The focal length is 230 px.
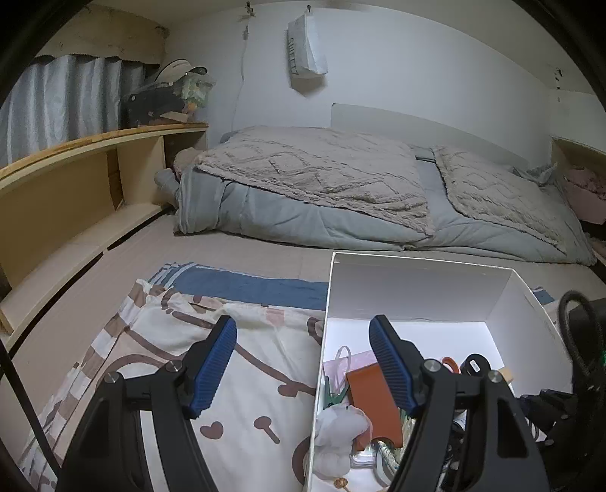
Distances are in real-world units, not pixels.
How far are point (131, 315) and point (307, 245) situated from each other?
1.409ft

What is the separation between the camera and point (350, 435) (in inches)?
6.13

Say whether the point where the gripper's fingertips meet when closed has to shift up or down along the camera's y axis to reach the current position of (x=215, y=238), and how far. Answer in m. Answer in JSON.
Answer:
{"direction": "up", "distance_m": 0.089}

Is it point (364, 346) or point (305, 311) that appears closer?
point (364, 346)

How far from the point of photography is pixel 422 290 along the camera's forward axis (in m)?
0.297

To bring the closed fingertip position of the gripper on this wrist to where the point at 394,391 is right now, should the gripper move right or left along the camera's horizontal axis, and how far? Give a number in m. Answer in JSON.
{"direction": "right", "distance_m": 0.037}

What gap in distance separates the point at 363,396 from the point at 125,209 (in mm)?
933

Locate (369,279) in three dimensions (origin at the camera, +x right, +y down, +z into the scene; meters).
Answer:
(0.091, 0.027, 0.298)

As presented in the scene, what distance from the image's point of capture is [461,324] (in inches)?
12.47

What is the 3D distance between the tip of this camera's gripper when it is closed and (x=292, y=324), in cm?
20.5

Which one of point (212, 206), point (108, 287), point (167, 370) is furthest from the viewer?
point (212, 206)

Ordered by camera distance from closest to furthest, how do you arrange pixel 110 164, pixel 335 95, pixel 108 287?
pixel 108 287
pixel 110 164
pixel 335 95

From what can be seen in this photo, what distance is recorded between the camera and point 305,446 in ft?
0.604

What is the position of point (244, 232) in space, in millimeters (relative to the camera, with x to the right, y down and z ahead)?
(-146, -70, 589)

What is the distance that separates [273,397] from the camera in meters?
0.234

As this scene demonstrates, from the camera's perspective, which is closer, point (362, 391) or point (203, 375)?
point (203, 375)

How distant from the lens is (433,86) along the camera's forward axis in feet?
2.248

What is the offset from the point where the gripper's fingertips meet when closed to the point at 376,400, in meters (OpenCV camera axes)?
(0.078, 0.109, 0.067)

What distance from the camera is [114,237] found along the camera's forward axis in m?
0.478

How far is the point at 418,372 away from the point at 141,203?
3.178ft

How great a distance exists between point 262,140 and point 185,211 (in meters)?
0.309

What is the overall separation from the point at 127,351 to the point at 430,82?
50.64 inches

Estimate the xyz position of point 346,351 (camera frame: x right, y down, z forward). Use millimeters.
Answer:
(61, 122, 290)

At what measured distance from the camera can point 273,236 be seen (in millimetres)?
581

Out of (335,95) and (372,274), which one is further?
(335,95)

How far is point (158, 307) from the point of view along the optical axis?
0.302 m

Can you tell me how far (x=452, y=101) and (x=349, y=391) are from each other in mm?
1172
